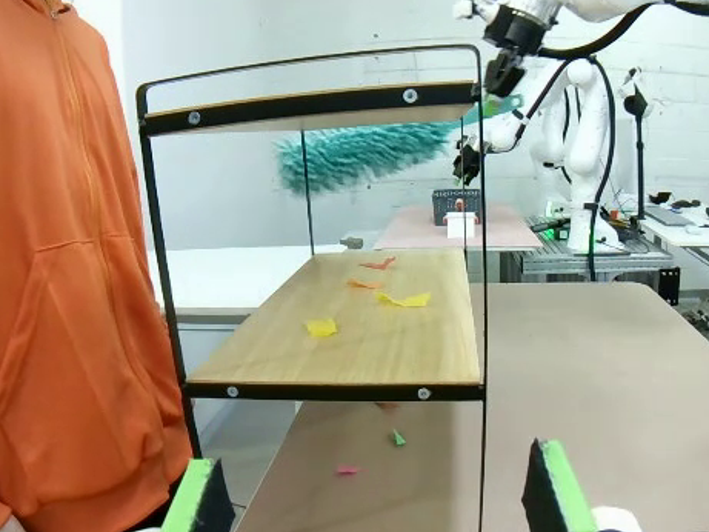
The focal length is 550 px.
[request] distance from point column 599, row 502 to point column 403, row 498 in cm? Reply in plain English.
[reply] The distance separating point column 599, row 502 and point column 403, row 498 is roughly 17.7 centimetres.
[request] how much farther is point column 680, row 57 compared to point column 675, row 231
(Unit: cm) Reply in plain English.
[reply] Along the optical axis, point column 680, row 57 is offset behind point column 675, row 231 by 111.9 centimetres.
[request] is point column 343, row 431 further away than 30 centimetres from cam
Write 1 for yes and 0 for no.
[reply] 1
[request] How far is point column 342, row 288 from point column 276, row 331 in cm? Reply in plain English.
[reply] The Euclidean distance from point column 342, row 288 to point column 276, row 331 measures 12.4 centimetres.
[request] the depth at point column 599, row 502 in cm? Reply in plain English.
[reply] The depth of point column 599, row 502 is 42.5 centimetres.
